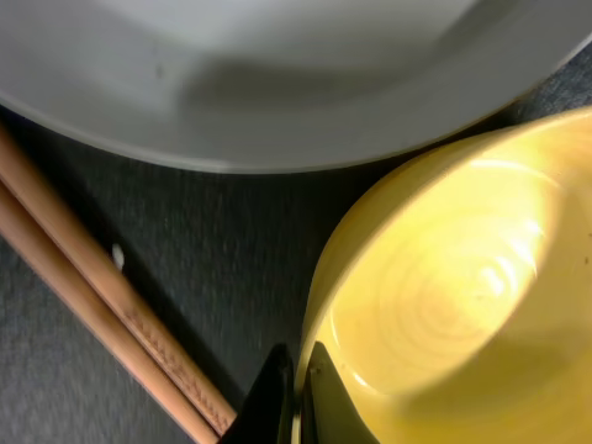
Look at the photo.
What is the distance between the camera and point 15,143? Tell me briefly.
The distance from the camera to point 15,143 is 0.099 metres.
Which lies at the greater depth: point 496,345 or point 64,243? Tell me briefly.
When point 496,345 and point 64,243 are compared by camera distance, the farther is point 496,345.
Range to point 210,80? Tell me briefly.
The z-distance from the camera to point 210,80 is 0.098 metres.
